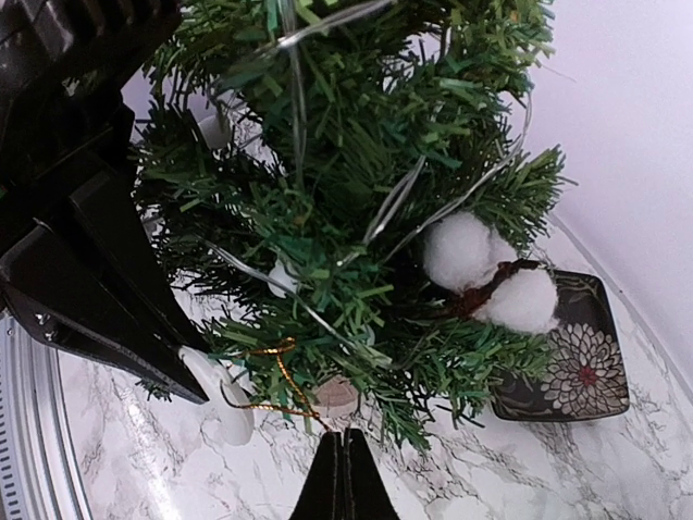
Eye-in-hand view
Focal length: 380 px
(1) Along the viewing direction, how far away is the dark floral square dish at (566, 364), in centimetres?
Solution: Somewhere near 37.7 centimetres.
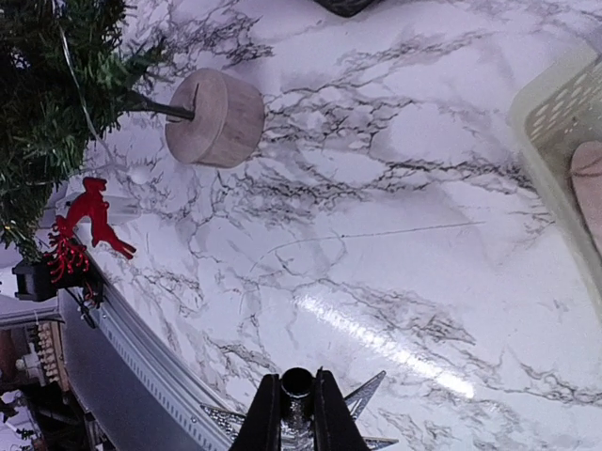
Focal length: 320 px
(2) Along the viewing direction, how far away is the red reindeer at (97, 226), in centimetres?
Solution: Somewhere near 20.9 centimetres.
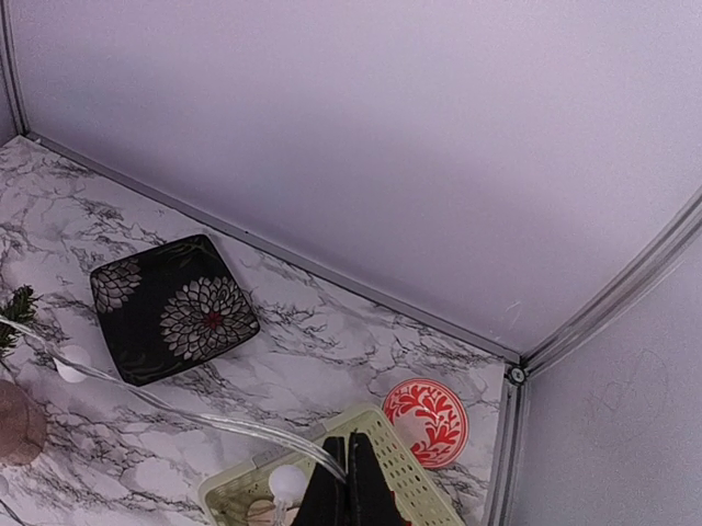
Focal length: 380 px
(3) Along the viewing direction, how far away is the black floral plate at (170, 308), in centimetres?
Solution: Somewhere near 47.1 centimetres.
